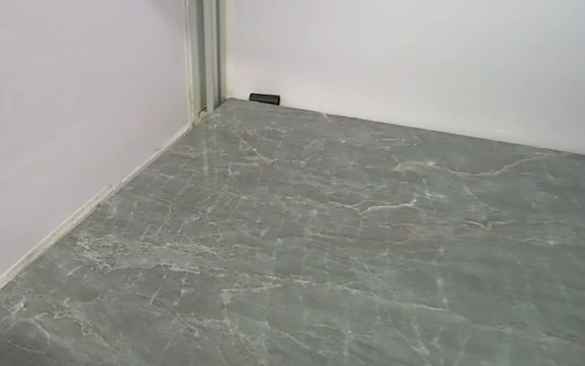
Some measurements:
Does pixel <130, 277> lie beyond 40 centimetres of the camera?
A) Yes B) No

B

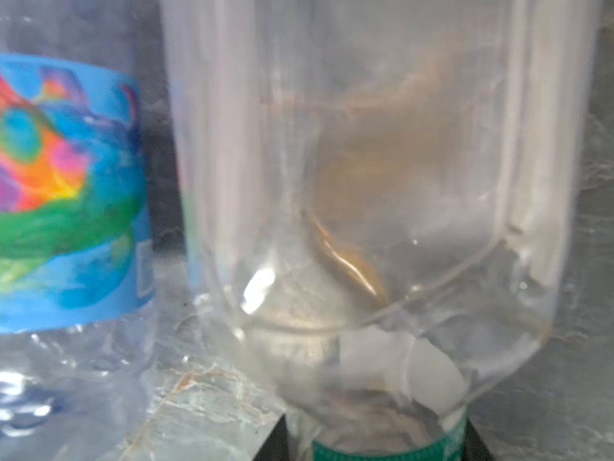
Does pixel <468, 410> lie beyond 20 centimetres of the camera?
A) Yes B) No

B

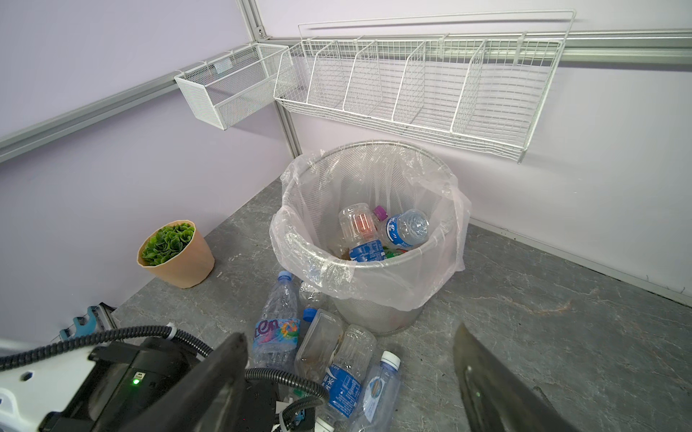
Does pixel <196, 110> lie beyond 31 centimetres of the camera?
A) Yes B) No

A

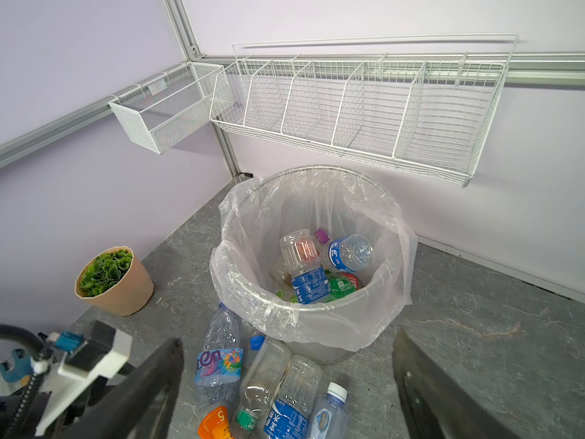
Does pixel <177, 200> lie beyond 190 centimetres of the camera?
A) Yes B) No

B

